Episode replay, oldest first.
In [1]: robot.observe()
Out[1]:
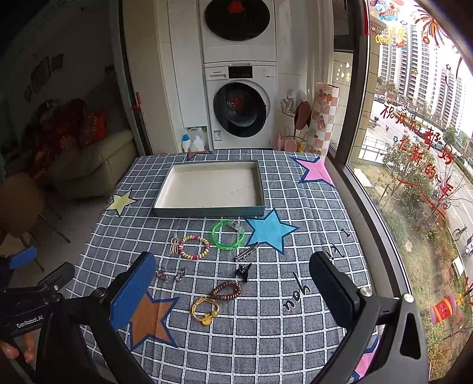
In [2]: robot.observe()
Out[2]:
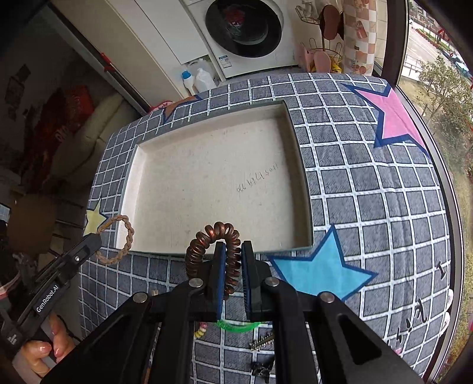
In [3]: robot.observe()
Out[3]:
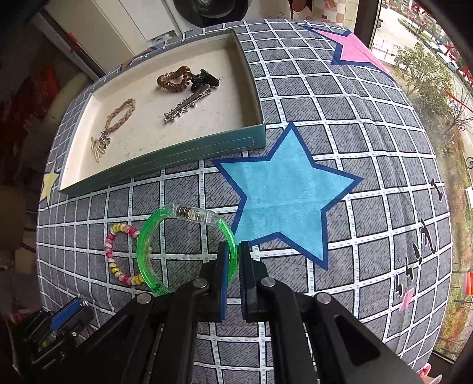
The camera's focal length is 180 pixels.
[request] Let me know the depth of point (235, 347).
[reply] 123 mm
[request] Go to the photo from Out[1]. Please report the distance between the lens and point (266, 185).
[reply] 539 mm
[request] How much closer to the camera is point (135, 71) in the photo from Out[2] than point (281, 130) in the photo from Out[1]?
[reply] 825 mm
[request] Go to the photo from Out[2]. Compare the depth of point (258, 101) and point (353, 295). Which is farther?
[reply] Point (258, 101)
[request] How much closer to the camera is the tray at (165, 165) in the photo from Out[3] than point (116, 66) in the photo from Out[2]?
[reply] 486 mm
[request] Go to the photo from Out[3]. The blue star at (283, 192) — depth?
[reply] 148 mm
